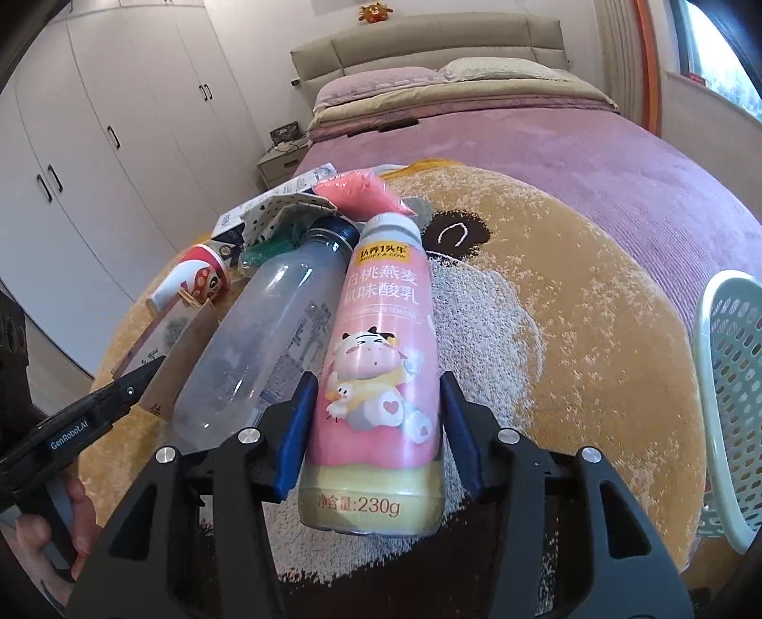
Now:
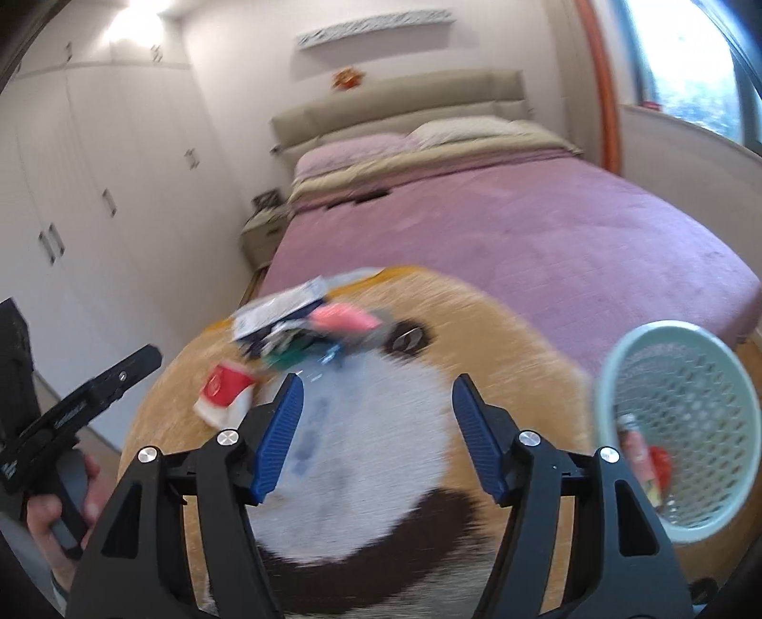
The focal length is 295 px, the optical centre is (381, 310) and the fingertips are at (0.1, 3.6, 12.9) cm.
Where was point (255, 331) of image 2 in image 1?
[241, 223]
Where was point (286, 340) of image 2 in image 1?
[276, 217]
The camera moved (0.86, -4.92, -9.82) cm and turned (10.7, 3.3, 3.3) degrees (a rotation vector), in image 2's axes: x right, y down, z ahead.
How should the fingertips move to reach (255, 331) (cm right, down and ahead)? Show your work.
Match in image 1: (241, 223)
Lens distortion: too large to triangulate
Depth ≈ 33.3 cm
Right of the camera ≈ -15.1 cm
Down from the camera ≈ 2.6 cm
From the fingertips = (right, down, depth) - fingertips = (-15.1, 2.6, 33.3) - (0.1, 3.6, 12.9) = (-15.2, -1.0, 20.4) cm
Between the fingers? no
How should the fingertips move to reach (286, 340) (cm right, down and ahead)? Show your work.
Match in image 1: (276, 217)
Lens distortion: too large to triangulate
Depth ≈ 27.6 cm
Right of the camera ≈ -9.2 cm
Down from the camera ≈ 3.0 cm
From the fingertips = (right, down, depth) - fingertips = (-9.2, 3.0, 27.6) - (0.1, 3.6, 12.9) = (-9.3, -0.6, 14.7) cm
Between the fingers? no
